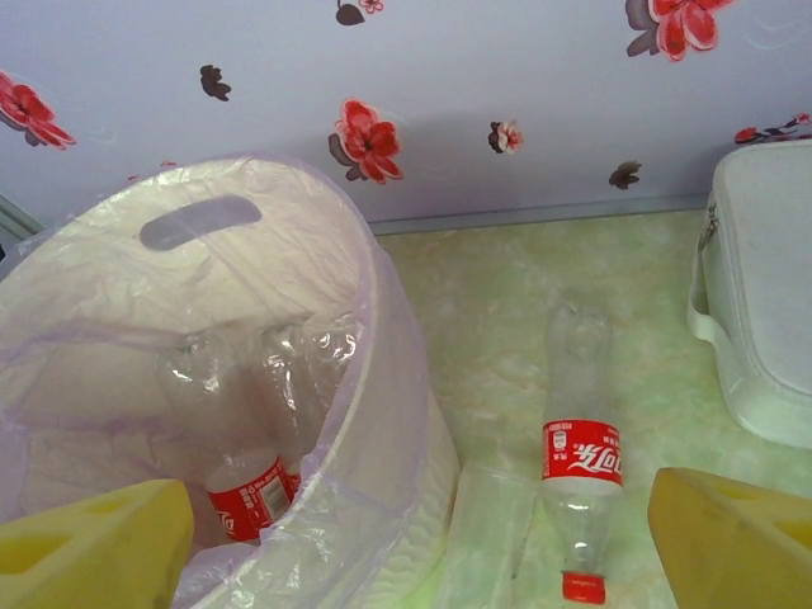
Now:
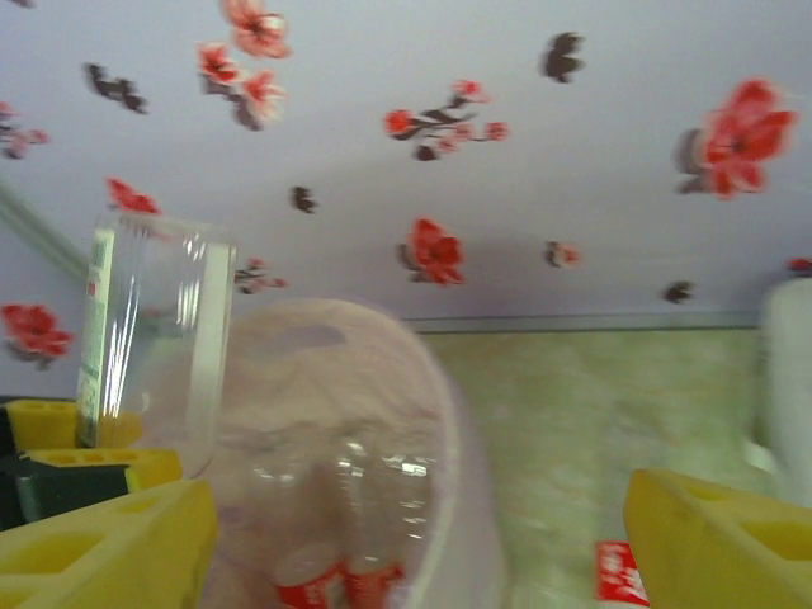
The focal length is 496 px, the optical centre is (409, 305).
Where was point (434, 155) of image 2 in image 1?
[361, 16]
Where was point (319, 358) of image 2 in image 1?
[234, 240]
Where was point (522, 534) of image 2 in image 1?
[470, 426]
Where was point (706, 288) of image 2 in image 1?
[653, 170]
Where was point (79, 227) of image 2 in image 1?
out of view
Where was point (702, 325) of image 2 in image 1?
[648, 209]
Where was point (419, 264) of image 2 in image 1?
[352, 158]
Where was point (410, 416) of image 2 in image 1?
[343, 304]
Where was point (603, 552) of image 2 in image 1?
[551, 432]
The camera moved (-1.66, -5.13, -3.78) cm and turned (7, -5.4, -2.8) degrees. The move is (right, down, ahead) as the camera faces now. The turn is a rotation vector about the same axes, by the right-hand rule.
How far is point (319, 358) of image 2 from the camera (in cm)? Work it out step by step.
Same point in image 1: (234, 240)
Lens distortion: small
Corrected for the turn = (234, 240) rotated by (-7, 5.4, 2.8) degrees = (288, 295)
Parallax in y = 295 - 358 = -63 px
Pixels from centre = 295 - 305 = -10 px
Depth = (focal length * move down - pixels from centre * move ahead) / parallax = (496 * (-5.13) - (-10) * (-3.78)) / (-63) = (-2544.48 - 37.8) / (-63) = -2582.28 / (-63) = 41.0 cm
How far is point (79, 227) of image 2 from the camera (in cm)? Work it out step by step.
Same point in image 1: out of view, so can't triangulate
Estimated depth ≈ 75.3 cm
